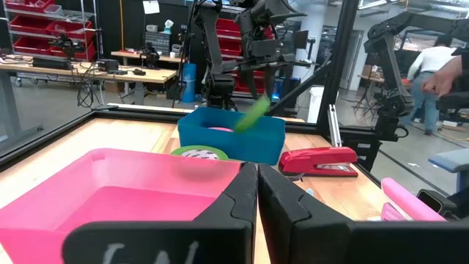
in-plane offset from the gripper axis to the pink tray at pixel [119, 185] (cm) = 21.0 to the left / 16.5 down
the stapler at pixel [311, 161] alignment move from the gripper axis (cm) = 14.8 to the right / 17.0 down
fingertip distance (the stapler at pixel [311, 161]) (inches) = 16.6
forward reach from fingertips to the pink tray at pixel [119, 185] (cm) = 25.1
